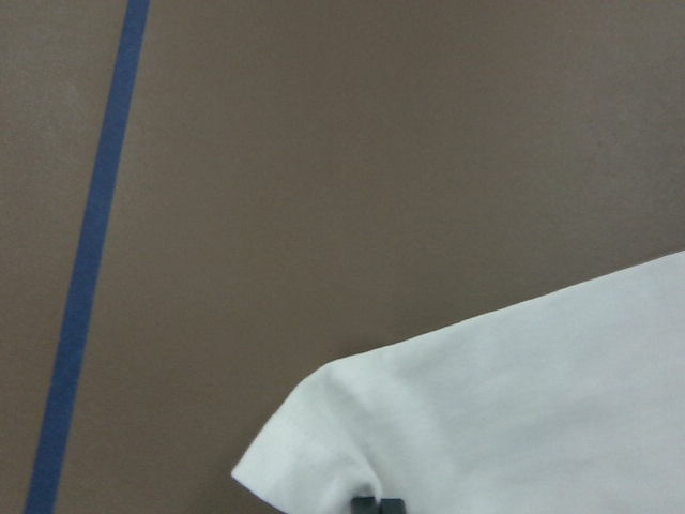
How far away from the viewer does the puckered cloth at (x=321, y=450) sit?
About 17.0 cm
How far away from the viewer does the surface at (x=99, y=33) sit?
About 22.1 cm
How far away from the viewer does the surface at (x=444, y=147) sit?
About 20.8 cm
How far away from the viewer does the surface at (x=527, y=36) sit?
About 22.5 cm
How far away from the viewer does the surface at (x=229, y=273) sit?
About 19.1 cm
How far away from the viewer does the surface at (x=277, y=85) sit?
About 21.5 cm
